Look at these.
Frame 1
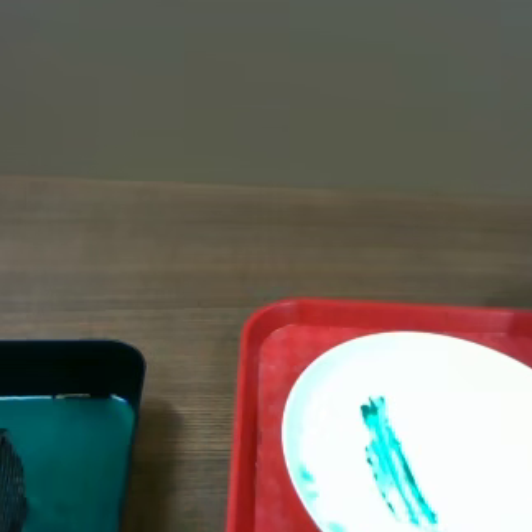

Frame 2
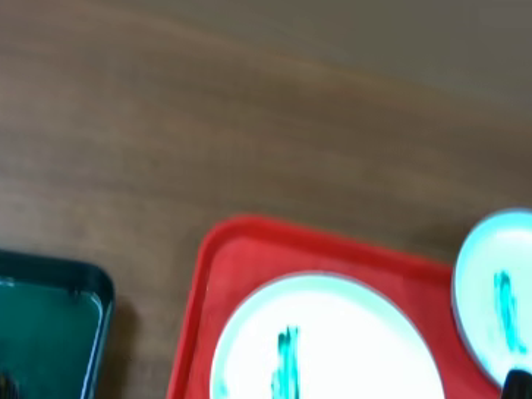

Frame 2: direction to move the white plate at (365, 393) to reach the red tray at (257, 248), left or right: left
